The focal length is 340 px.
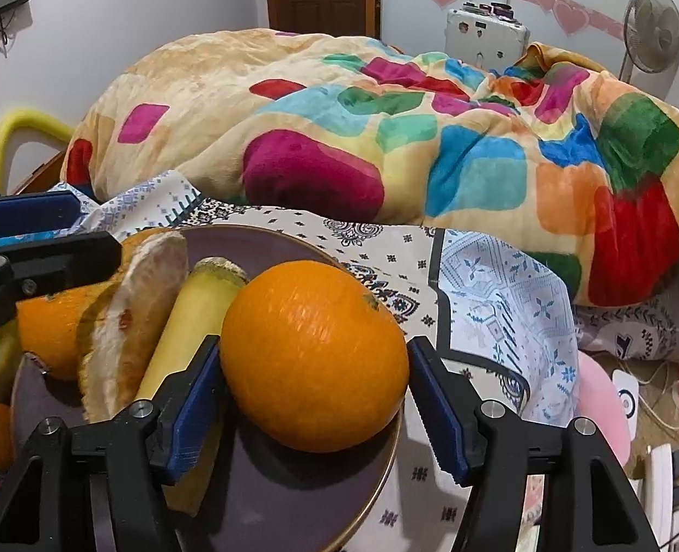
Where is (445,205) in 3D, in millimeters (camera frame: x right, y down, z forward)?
(117, -76, 353)

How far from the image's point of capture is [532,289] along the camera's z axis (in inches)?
9.11

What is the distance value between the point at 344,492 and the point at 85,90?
1608 mm

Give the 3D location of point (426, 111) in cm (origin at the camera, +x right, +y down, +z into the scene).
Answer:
(12.4, -22.6, 41.8)

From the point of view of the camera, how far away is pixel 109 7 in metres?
0.858

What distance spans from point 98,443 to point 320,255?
5.40 inches

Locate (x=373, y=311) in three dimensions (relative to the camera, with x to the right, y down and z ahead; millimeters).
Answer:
(11, 11, 104)

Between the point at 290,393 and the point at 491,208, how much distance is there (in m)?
0.315

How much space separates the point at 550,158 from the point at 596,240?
0.127m

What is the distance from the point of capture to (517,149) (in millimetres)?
363

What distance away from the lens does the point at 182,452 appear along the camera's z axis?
66 millimetres

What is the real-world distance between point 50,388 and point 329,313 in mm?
156

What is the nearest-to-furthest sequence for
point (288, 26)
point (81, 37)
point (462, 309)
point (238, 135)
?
point (462, 309)
point (238, 135)
point (81, 37)
point (288, 26)

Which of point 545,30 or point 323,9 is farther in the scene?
point 323,9

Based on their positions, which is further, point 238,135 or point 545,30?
point 545,30

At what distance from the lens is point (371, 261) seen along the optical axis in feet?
0.757

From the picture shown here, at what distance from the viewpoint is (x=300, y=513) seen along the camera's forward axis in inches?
3.84

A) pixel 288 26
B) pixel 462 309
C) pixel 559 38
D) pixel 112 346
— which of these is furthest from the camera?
pixel 288 26

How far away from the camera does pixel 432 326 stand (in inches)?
6.59

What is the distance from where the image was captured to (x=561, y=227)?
30.1cm

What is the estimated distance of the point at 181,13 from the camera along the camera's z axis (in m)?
1.294

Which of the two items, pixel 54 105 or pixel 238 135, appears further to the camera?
pixel 54 105

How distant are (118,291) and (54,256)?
33 mm
